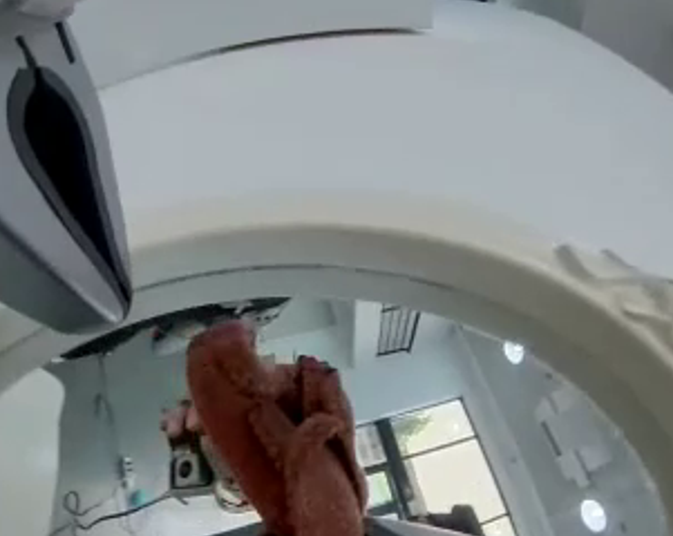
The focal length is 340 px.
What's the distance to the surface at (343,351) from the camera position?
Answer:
about 6198 mm
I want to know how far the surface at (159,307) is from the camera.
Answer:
about 234 mm
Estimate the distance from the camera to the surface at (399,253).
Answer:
about 201 mm
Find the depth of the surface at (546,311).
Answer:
about 172 mm
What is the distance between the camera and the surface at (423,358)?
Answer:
about 6443 mm
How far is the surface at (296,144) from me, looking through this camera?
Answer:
about 290 mm
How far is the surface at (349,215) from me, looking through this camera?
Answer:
about 204 mm
